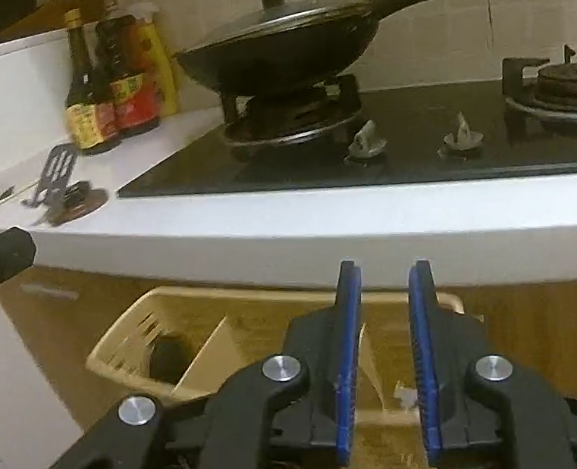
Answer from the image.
- d(the surface at (x=303, y=5), the surface at (x=249, y=147)): 198mm
- camera depth of the surface at (x=161, y=200): 517mm
- the surface at (x=69, y=377) farther than the surface at (x=249, y=147) by: 115mm
- the surface at (x=219, y=367) depth estimate: 255mm
- lens-to-surface at (x=95, y=307) distance: 567mm
- the surface at (x=303, y=5) depth (from camera): 531mm
- camera range to the surface at (x=462, y=191): 372mm
